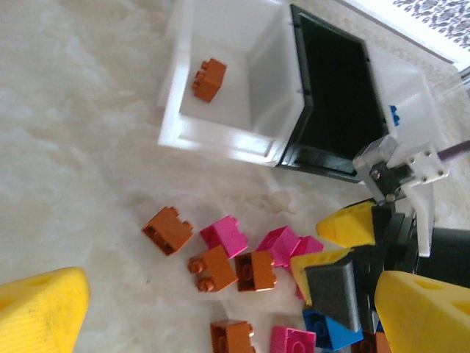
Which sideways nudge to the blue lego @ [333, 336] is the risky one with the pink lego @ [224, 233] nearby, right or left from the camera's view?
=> left
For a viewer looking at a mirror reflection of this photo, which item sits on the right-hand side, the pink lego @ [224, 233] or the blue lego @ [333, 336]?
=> the pink lego
